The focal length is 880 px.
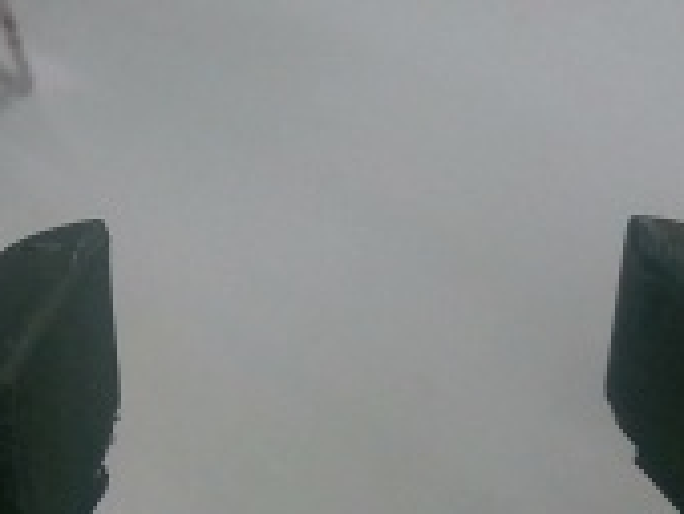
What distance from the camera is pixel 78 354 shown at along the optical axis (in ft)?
0.283

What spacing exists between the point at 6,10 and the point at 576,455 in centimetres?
20.8

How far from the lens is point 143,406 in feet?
0.683

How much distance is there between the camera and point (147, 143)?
0.271 m

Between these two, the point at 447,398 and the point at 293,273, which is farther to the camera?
the point at 293,273

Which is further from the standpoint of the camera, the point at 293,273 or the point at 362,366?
the point at 293,273

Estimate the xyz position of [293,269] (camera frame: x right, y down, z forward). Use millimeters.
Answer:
(-13, 3, 236)

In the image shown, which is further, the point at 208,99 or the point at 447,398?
the point at 208,99

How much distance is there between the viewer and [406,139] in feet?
0.882

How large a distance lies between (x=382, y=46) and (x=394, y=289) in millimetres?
105

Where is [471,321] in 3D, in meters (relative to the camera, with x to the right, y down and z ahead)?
(0.032, 0.016, 0.222)

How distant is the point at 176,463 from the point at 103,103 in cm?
13.5

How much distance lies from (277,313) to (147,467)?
5.2 centimetres

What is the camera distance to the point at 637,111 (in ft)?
0.897

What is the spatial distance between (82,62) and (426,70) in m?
0.116

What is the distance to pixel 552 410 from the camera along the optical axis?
8.08 inches

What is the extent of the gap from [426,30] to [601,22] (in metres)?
0.059

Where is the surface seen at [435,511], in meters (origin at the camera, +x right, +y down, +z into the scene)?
(0.020, 0.055, 0.189)

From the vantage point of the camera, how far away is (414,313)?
0.737ft

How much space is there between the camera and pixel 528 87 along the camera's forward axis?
0.283 metres

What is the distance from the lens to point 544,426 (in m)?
0.202

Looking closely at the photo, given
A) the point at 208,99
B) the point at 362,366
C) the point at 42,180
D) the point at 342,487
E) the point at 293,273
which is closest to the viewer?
the point at 342,487

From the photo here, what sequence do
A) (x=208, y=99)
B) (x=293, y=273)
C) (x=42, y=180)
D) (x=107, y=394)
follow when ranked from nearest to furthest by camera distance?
(x=107, y=394)
(x=293, y=273)
(x=42, y=180)
(x=208, y=99)
